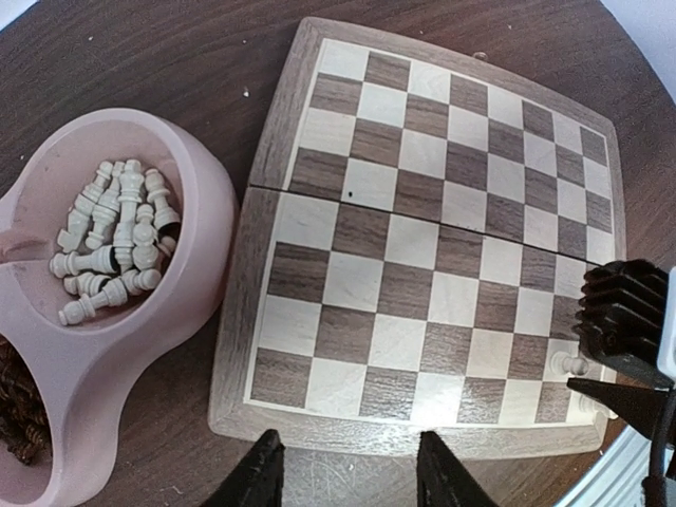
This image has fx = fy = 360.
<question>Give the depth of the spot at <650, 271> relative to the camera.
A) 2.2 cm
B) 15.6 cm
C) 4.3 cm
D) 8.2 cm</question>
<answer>D</answer>
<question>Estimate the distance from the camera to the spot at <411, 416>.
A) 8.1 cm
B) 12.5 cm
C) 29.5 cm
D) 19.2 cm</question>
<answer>D</answer>
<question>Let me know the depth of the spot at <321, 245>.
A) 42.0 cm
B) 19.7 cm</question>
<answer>B</answer>
